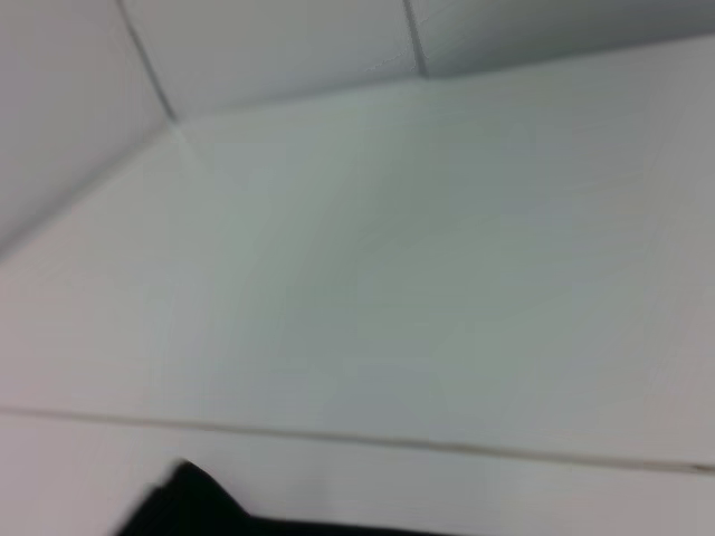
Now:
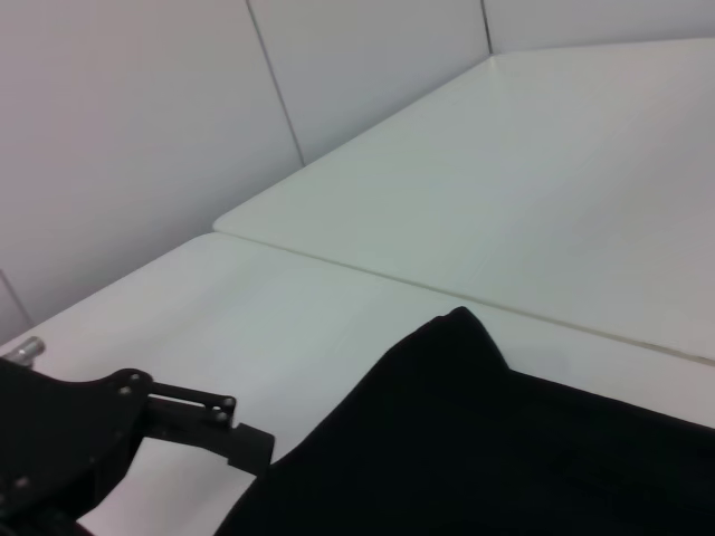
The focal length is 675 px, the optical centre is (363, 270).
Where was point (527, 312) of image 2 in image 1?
[265, 427]
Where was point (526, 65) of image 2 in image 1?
[213, 130]
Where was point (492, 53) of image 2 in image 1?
[173, 119]
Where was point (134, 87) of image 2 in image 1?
out of view
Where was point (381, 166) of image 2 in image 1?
[66, 269]
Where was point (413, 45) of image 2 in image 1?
[81, 122]
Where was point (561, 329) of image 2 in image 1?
[306, 441]
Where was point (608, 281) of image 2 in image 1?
[343, 367]
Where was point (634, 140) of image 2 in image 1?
[334, 199]
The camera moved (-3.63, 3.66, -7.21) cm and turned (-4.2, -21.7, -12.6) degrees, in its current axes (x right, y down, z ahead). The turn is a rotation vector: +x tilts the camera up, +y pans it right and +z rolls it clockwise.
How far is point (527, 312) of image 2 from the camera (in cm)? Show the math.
Match in image 1: (265, 427)
Lens distortion: small
Without the rotation = (265, 427) rotated by (4.2, 21.7, 12.6) degrees = (495, 380)
Disparity in y = 380 - 312 = 68 px
Pixels from centre = 380 - 270 = 110 px
Depth = (focal length × move down - pixels from centre × move ahead) / disparity = (675 × 3.66 - 110 × (-7.21)) / 68 = (2470.5 - (-793.1)) / 68 = 3263.6 / 68 = 48.0 cm
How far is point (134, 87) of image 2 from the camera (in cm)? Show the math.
Match in image 1: out of view, so can't triangulate
Depth ≈ 80.0 cm
